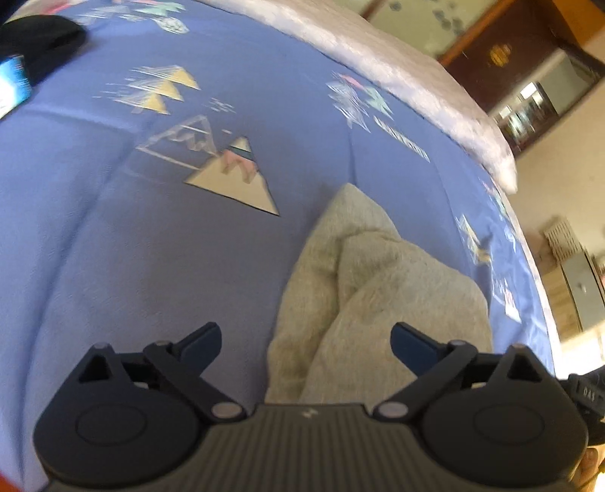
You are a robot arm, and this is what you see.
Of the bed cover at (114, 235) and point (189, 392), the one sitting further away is the bed cover at (114, 235).
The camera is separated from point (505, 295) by 48 cm.
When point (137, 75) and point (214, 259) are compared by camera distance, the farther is point (137, 75).
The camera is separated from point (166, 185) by 21 cm.
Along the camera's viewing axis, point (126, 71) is 24 cm out.
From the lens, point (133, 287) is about 16 cm away.
